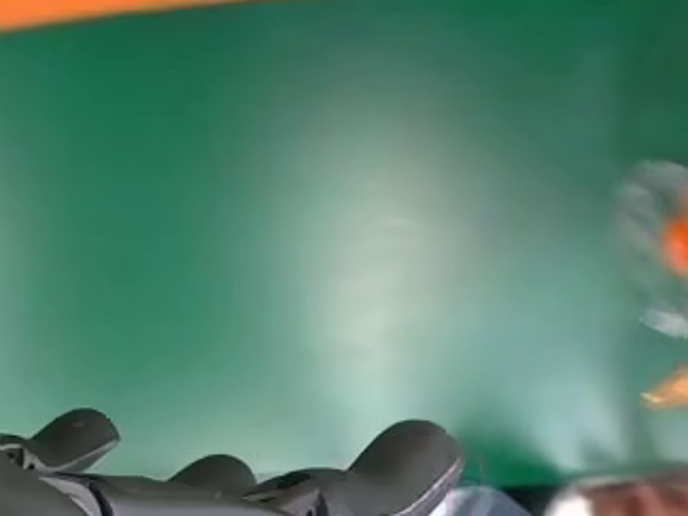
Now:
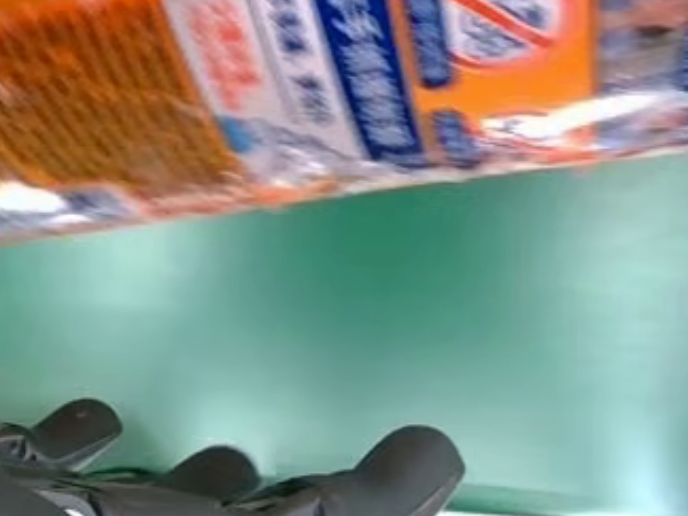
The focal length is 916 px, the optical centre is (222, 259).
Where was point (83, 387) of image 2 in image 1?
out of view
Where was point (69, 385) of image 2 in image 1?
out of view
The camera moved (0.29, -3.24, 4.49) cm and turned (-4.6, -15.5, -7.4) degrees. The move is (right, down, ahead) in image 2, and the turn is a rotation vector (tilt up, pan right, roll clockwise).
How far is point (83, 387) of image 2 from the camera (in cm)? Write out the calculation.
Match in image 1: out of view, so can't triangulate
Estimated depth ≈ 54.5 cm
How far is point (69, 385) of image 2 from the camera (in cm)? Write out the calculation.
Match in image 1: out of view, so can't triangulate
Estimated depth ≈ 54.4 cm
